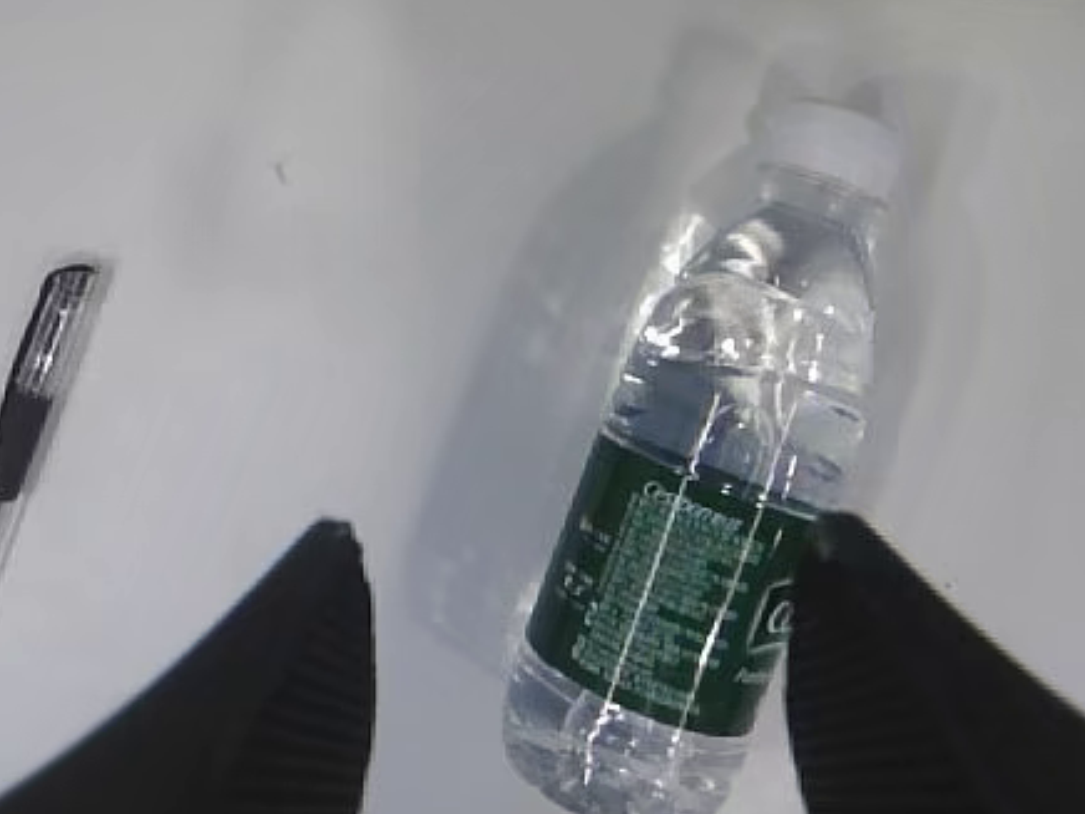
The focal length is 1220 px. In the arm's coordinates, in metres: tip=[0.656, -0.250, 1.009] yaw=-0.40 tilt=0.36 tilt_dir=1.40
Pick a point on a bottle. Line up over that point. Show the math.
Bottle: at (655, 640)
Spot straight below the gripper: (622, 327)
Gap right in the picture ≈ 0.009 m
Gap up in the picture ≈ -0.065 m
Picture right, in the arm's axes = (cos(yaw), sin(yaw)) = (cos(-0.40), sin(-0.40)) = (0.921, -0.389)
Picture up, in the arm's axes = (-sin(yaw), cos(yaw)) = (0.389, 0.921)
Move = gap right × picture right + gap up × picture up = 0.009 × (0.921, -0.389) + (-0.065) × (0.389, 0.921) = (-0.017, -0.063) m
Target = tip + move = (0.656, -0.250) + (-0.017, -0.063) = (0.639, -0.313) m
Distance to move = √((-0.017)² + (-0.063)²) = 0.065 m
Lined up to begin with (within 0.02 m)? 0.065 ≥ 0.02, so no
